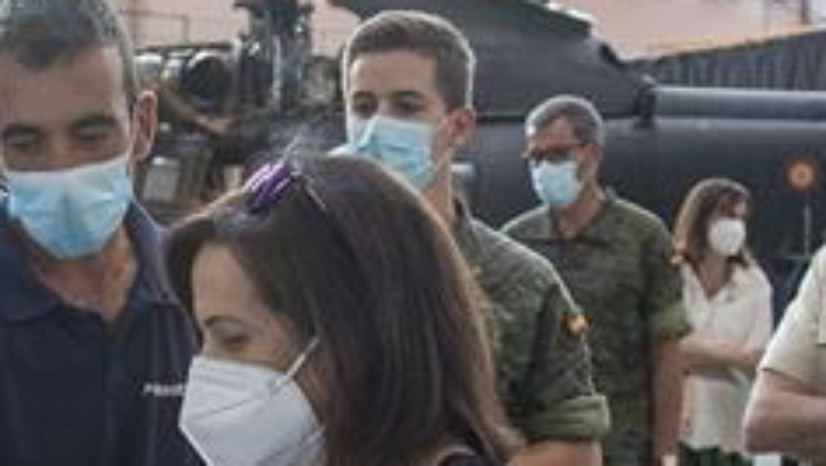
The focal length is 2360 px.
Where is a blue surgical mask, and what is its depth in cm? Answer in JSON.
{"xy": [71, 204], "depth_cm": 279.1}
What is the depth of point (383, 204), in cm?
235.6
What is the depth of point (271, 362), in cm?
238.3
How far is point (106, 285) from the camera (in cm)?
284.0
